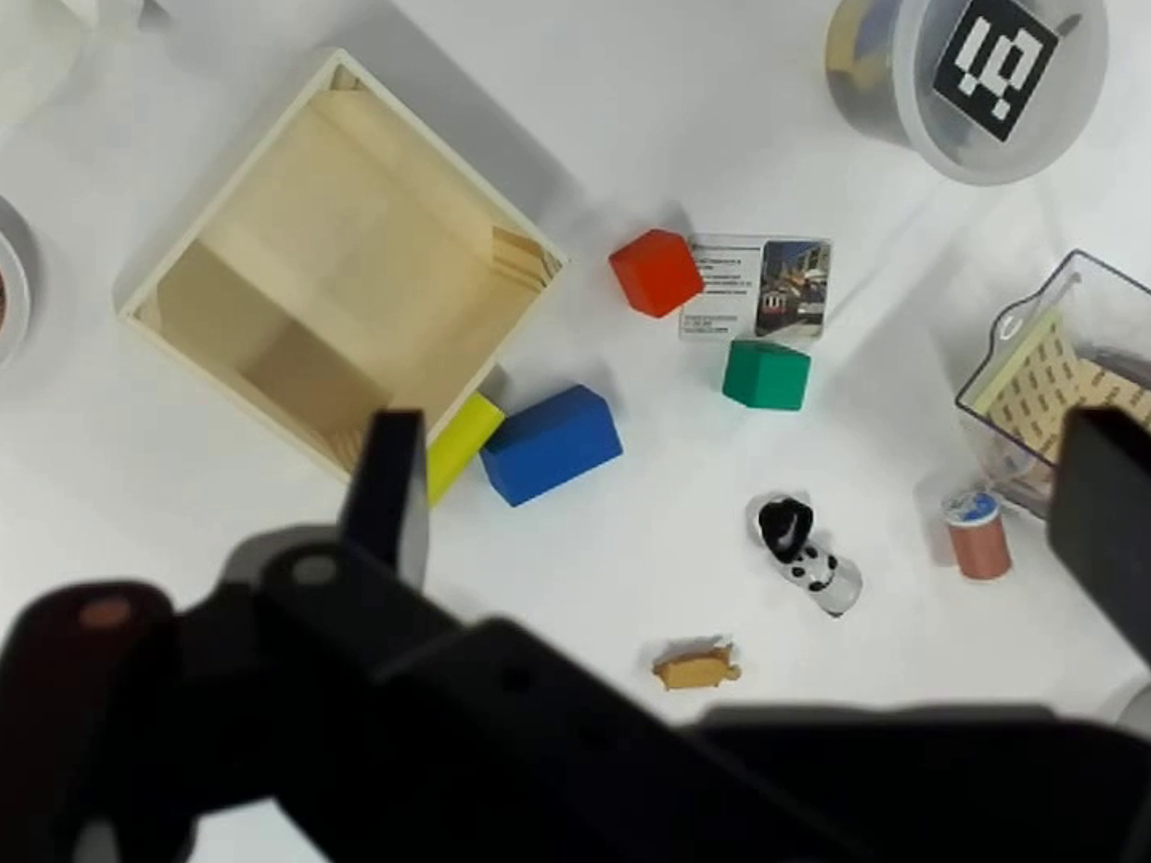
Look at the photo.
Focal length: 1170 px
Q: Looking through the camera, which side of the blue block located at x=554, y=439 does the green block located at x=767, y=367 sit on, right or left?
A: Right
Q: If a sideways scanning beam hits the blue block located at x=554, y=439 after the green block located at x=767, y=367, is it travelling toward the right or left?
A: Left
